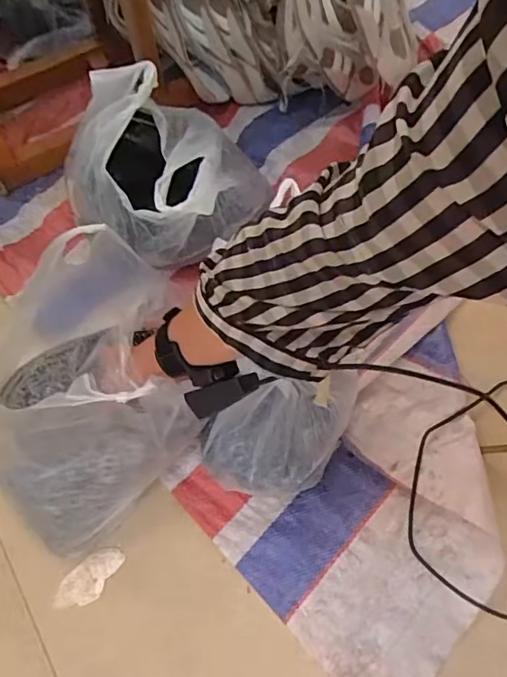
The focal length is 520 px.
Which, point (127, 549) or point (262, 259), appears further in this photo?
point (127, 549)

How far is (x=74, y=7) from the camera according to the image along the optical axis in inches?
38.38

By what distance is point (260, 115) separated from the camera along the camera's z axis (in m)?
0.907

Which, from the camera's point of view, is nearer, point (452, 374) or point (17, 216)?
point (452, 374)

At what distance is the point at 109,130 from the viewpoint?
604mm

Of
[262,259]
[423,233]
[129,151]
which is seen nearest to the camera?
[423,233]

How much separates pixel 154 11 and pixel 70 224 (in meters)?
0.335

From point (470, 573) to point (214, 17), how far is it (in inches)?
33.49

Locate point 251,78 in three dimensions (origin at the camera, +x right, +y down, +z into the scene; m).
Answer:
(0.000, -0.408, 0.855)

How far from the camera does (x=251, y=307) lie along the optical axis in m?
0.343

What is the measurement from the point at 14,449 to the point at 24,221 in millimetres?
478

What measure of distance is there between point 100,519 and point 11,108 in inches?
29.39

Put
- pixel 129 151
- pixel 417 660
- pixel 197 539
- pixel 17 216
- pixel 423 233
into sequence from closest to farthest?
pixel 423 233, pixel 417 660, pixel 197 539, pixel 129 151, pixel 17 216

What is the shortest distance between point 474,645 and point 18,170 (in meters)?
0.931

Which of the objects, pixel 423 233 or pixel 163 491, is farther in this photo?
pixel 163 491

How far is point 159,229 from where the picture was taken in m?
0.659

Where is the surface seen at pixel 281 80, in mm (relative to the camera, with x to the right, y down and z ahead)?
(46, -392, 826)

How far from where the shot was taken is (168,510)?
631 mm

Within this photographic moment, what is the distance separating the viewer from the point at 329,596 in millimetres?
565

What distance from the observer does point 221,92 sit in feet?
2.950

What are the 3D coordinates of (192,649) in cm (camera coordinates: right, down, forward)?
(-6.6, 34.4, 55.5)

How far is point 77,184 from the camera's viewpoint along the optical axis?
0.682 m

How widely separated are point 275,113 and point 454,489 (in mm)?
665
